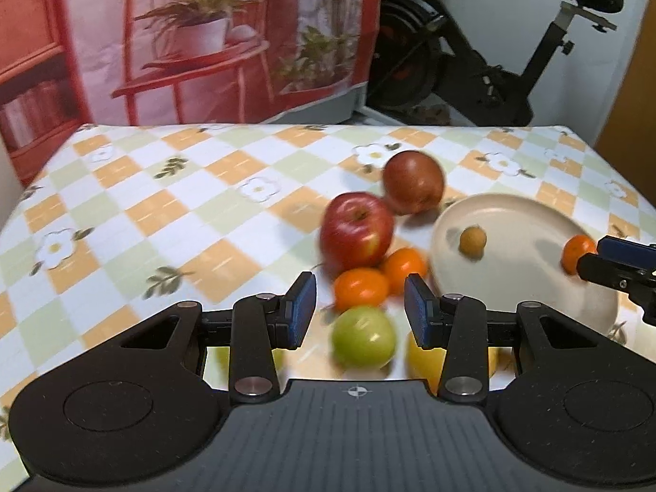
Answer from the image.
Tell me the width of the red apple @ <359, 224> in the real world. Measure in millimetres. about 61 millimeters
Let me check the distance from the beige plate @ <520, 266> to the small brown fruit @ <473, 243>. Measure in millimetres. about 58 millimeters
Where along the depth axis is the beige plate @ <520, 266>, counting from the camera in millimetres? about 315 millimeters
